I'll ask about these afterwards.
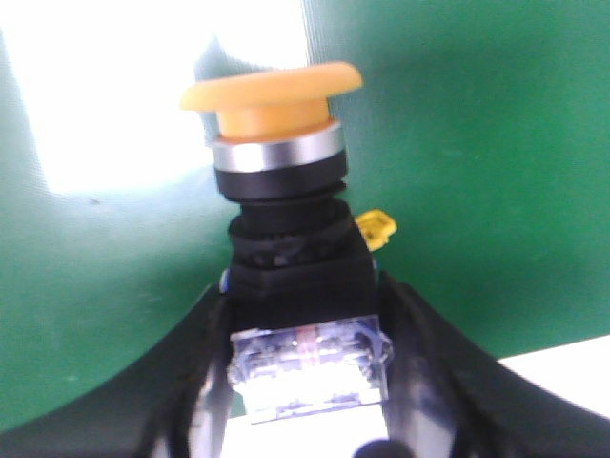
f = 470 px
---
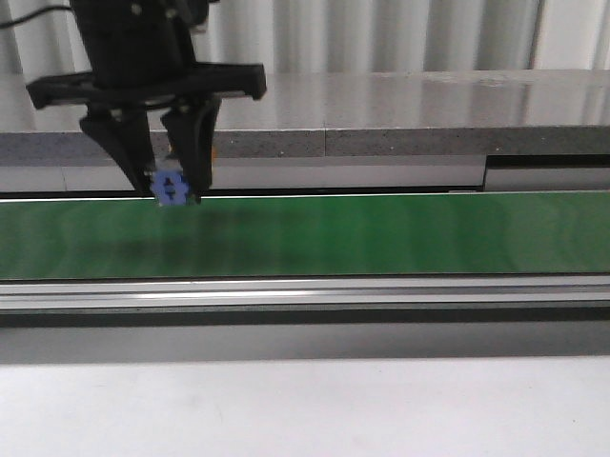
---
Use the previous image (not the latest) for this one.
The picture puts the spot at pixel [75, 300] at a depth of fourteen centimetres.
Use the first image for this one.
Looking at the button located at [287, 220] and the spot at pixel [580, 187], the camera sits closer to the button located at [287, 220].
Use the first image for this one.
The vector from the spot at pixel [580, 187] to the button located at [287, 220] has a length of ten centimetres.
